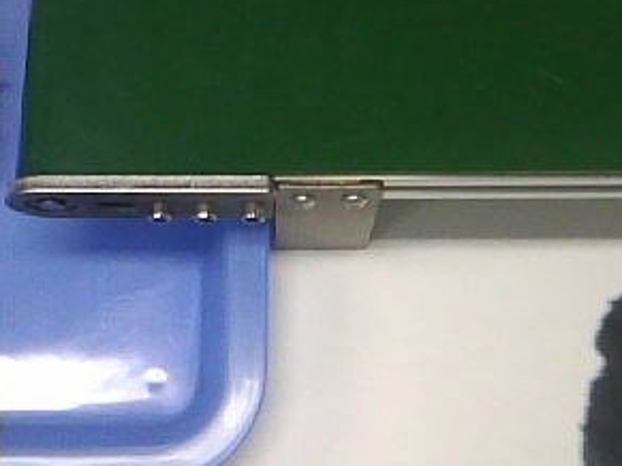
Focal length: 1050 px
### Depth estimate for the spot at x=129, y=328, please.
36.5 cm.

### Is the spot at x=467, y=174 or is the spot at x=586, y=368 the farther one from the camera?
The spot at x=586, y=368.

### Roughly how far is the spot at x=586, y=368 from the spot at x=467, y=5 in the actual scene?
13.4 cm.

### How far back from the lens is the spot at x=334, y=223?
34.4 cm.

